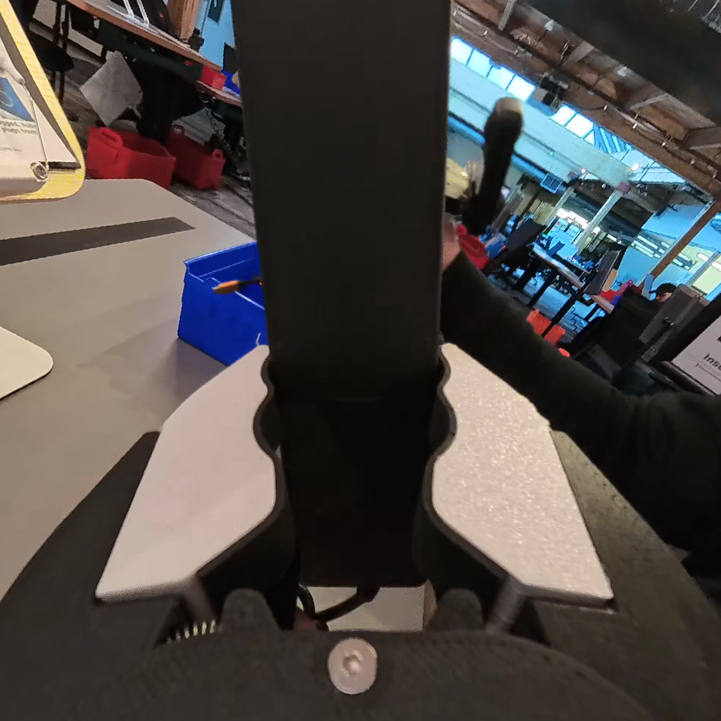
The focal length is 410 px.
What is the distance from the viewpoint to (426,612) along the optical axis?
0.356 m

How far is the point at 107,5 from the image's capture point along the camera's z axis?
2171 millimetres

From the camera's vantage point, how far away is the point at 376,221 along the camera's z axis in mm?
98

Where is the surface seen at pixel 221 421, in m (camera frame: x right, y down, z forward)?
(-0.032, 0.014, 0.092)

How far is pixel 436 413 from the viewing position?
104mm

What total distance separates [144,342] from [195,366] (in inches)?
2.49

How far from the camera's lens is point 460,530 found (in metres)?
0.068

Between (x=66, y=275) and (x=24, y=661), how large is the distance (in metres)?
0.584

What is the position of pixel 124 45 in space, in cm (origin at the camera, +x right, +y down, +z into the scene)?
(-117.3, -154.6, 208.5)

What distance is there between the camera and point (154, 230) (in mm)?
735

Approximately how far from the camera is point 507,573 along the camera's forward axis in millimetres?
61

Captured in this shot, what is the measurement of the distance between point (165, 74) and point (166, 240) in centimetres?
291.1

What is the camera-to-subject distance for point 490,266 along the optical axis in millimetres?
2401

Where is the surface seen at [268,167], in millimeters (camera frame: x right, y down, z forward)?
(-21, -43, 95)

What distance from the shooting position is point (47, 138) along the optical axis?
1.082 ft
